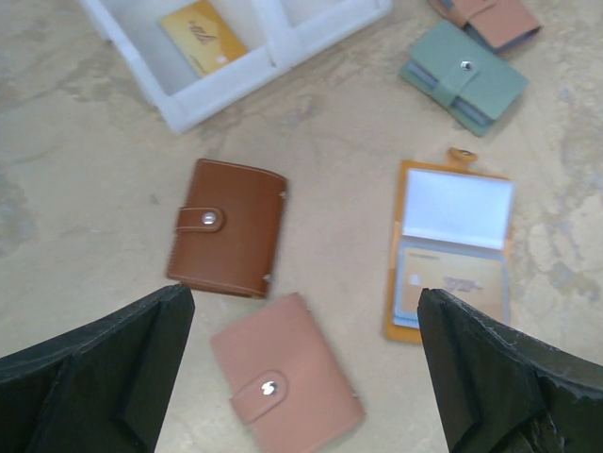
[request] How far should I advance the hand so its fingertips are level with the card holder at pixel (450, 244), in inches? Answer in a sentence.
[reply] Counting only the direction the gripper points, the card holder at pixel (450, 244) is ahead of the jaw tips by 5.6 inches.
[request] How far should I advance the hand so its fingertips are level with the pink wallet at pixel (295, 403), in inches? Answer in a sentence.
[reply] Counting only the direction the gripper points, the pink wallet at pixel (295, 403) is ahead of the jaw tips by 0.8 inches.
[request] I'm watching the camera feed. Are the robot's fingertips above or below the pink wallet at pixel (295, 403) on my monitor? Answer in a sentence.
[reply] The robot's fingertips appear above the pink wallet at pixel (295, 403) in the picture.
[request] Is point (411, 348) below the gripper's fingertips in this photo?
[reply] Yes.
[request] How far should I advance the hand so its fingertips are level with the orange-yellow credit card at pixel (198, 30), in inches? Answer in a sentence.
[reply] Counting only the direction the gripper points, the orange-yellow credit card at pixel (198, 30) is ahead of the jaw tips by 13.1 inches.
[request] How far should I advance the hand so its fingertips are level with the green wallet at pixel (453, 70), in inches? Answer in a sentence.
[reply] Counting only the direction the gripper points, the green wallet at pixel (453, 70) is ahead of the jaw tips by 11.0 inches.
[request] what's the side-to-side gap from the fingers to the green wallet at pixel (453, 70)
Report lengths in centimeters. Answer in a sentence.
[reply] With respect to the gripper tips, the lateral displacement of the green wallet at pixel (453, 70) is 12.7 centimeters to the right.
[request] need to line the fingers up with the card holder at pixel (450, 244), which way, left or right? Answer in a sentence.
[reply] For alignment with the card holder at pixel (450, 244), the direction of travel is right.
